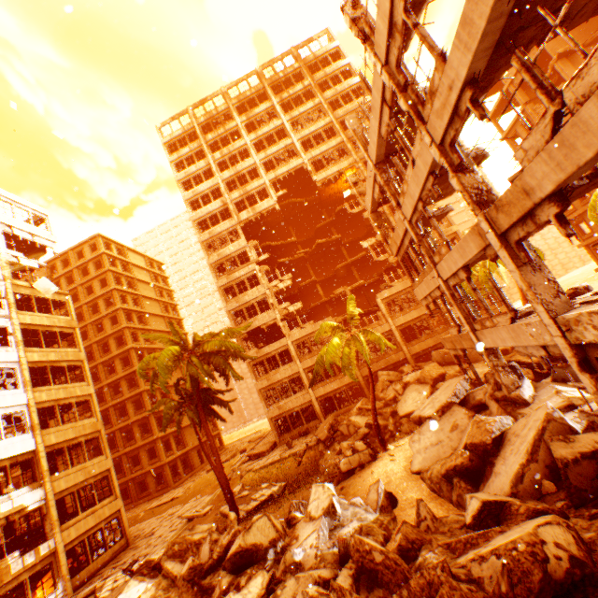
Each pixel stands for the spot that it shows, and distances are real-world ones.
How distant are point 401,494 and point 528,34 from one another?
13.6 meters

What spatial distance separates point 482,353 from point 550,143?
893 centimetres

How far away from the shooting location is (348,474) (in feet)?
48.5

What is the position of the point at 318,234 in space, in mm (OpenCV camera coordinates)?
(2575, -8603, 40188)

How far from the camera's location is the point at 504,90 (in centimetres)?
3306

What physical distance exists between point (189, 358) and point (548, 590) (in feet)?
59.2

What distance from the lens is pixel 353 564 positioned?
6496 millimetres

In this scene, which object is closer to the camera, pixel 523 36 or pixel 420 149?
pixel 523 36

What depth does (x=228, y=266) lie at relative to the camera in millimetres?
33938

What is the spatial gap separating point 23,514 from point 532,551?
24.9 m

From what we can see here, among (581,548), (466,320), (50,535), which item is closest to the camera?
(581,548)

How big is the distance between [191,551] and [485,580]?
11063 millimetres

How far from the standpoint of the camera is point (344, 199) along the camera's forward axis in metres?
40.4

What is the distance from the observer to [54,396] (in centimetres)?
2173

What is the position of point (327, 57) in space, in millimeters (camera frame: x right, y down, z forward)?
(3461, -29334, 36312)

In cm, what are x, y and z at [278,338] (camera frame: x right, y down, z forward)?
(-312, 617, 4647)

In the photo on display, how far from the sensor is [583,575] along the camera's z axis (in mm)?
4098

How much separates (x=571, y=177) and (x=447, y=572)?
662 cm

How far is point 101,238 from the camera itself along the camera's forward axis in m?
44.6

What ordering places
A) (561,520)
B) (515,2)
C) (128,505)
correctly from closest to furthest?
1. (561,520)
2. (515,2)
3. (128,505)

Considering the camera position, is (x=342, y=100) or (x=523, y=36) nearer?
(x=523, y=36)

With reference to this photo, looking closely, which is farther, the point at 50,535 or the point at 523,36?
the point at 50,535

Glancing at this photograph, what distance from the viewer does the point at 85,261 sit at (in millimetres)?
43719
